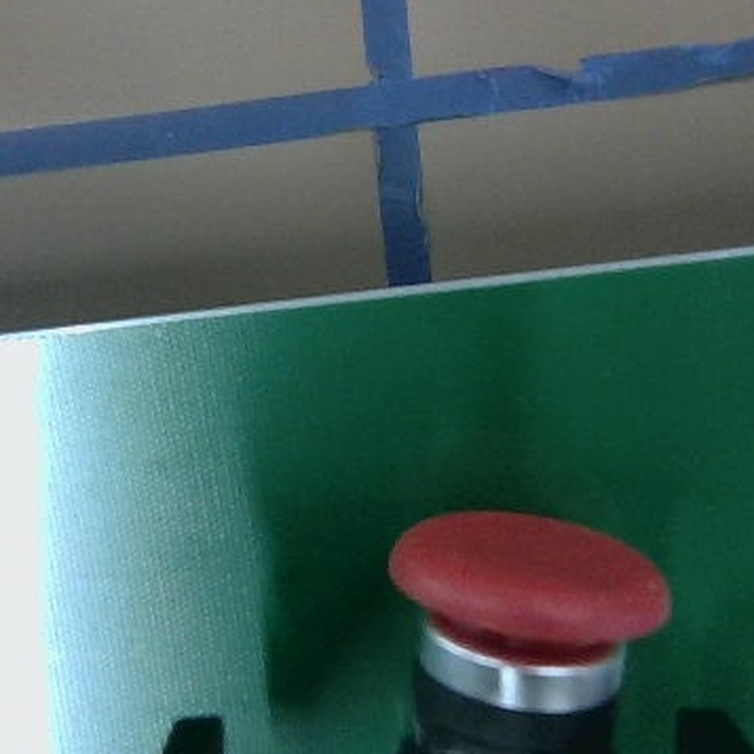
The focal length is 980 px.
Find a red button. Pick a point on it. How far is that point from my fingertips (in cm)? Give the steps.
Where the fingertips would meet: at (446, 752), depth ≈ 16.0 cm
Red button: at (518, 588), depth ≈ 13.7 cm
Forward = object depth - fingertip depth = 13.7 - 16.0 = -2.3 cm
Right of the fingertips ≈ 0.8 cm
Down from the fingertips ≈ -3.1 cm
Distance = √(forward² + right² + down²) = √((-2.3)² + 0.8² + (-3.1)²) = 3.9 cm
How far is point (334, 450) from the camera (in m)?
0.159
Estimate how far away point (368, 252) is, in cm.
22.3
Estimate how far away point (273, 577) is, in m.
0.162
